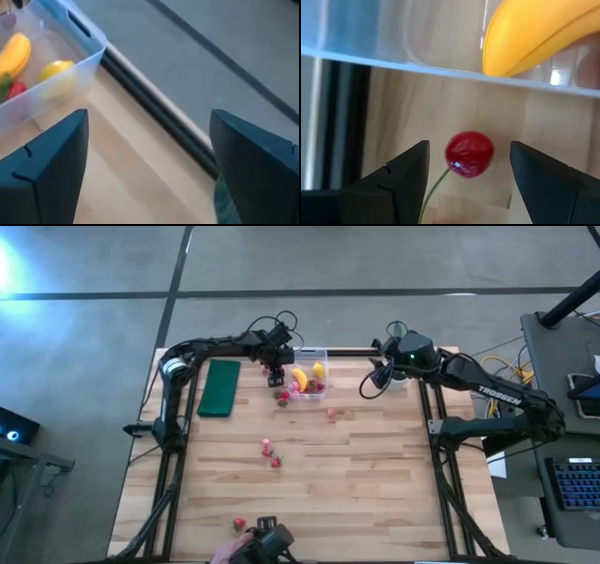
Operator: Do you know how far the fingertips are from the yellow banana at [3, 60]?
A) 20 inches
B) 12 inches
Robot: B) 12 inches
